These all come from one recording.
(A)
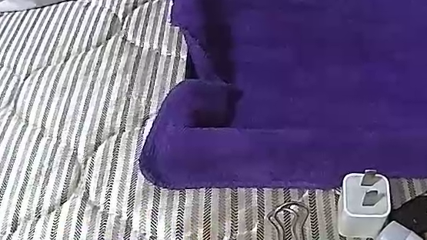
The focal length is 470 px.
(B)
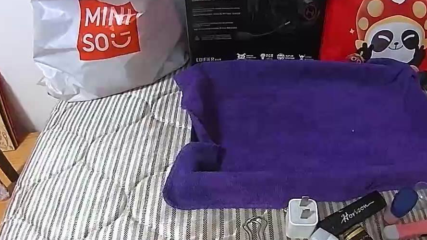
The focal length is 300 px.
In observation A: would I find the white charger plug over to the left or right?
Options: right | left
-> right
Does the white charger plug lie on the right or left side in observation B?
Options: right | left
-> right
